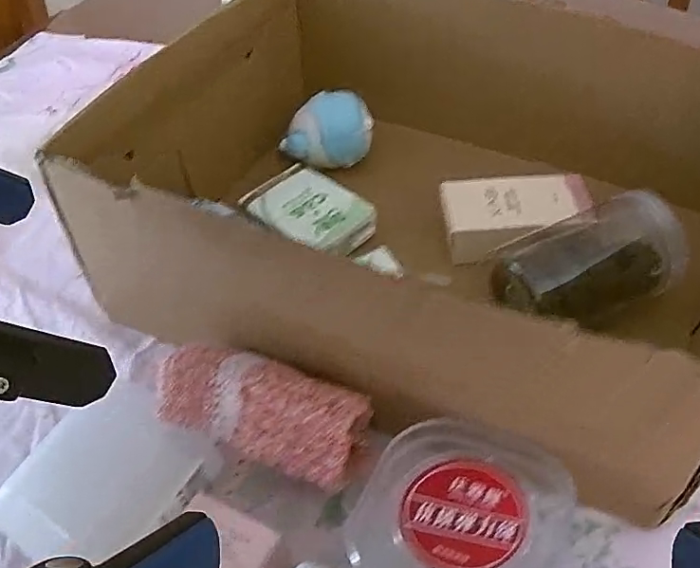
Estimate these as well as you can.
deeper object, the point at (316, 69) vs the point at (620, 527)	the point at (316, 69)
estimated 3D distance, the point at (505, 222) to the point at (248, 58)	0.180m
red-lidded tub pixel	(459, 503)
